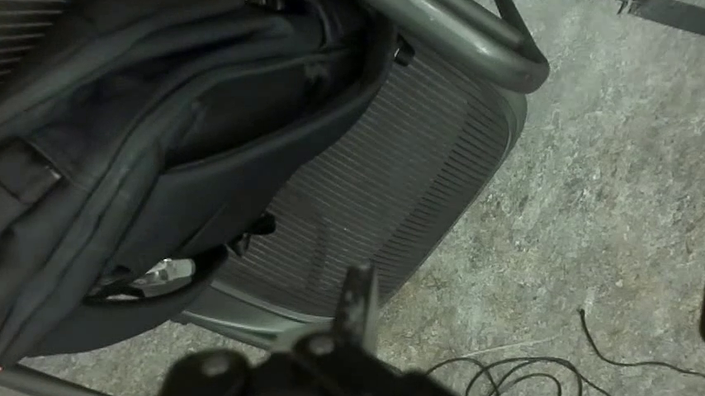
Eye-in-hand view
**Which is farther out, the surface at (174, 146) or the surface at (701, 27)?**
surface at (701, 27)

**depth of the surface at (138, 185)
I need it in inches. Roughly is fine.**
14

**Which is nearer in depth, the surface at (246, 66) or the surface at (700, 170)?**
surface at (246, 66)

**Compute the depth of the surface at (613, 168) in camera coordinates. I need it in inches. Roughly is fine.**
51

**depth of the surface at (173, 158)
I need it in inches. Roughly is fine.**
15

